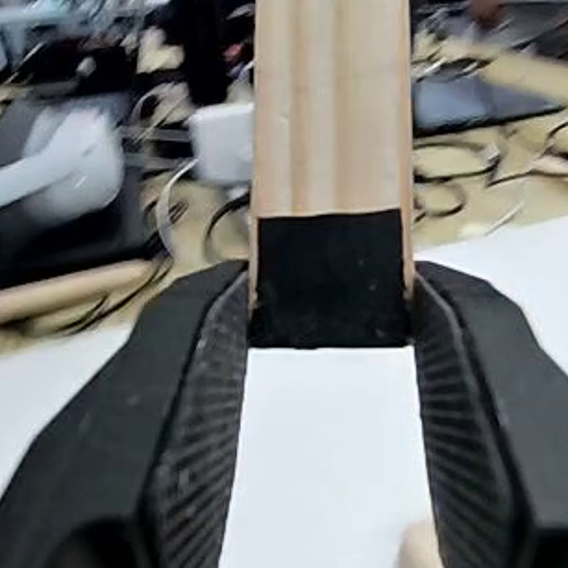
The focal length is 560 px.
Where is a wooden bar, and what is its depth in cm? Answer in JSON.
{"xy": [332, 24], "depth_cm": 11.2}
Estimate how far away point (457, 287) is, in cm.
8.5
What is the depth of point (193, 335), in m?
0.07
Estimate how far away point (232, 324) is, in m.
0.09
